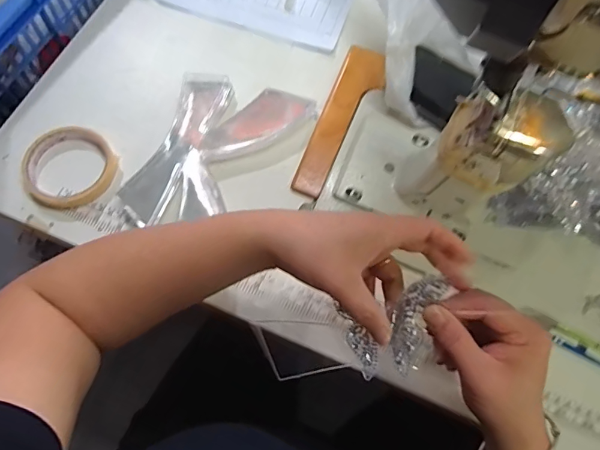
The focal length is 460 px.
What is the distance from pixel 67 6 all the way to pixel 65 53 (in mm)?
74

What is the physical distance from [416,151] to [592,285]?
22.2 cm

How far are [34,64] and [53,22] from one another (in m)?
0.056

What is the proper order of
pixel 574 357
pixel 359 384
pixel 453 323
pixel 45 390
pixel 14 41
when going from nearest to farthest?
pixel 45 390 < pixel 453 323 < pixel 574 357 < pixel 14 41 < pixel 359 384

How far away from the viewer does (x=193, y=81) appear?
0.502 meters

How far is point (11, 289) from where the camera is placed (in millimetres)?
329

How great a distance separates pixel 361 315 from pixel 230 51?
1.280ft

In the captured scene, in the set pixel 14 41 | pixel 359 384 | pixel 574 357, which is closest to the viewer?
pixel 574 357

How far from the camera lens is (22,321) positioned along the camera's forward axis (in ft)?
1.007

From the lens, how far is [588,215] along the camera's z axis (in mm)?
454

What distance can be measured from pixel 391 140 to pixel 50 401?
38.7 centimetres

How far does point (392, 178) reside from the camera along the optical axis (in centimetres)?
48.1

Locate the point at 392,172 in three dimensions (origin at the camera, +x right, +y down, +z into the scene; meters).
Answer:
(0.098, -0.055, 0.483)

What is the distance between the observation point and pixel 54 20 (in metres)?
0.559

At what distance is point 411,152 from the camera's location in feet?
1.603

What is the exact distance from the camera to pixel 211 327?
63.1 cm

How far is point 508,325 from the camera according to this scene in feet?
1.008

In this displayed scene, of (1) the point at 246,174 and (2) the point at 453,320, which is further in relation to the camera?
(1) the point at 246,174

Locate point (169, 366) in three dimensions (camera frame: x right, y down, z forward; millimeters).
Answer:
(-174, 188, 611)

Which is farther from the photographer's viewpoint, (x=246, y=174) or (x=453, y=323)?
(x=246, y=174)

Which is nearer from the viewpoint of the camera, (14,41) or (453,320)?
(453,320)

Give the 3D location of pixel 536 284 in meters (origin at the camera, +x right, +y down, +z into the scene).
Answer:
(0.239, 0.060, 0.464)

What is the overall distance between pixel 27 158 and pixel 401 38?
399 millimetres
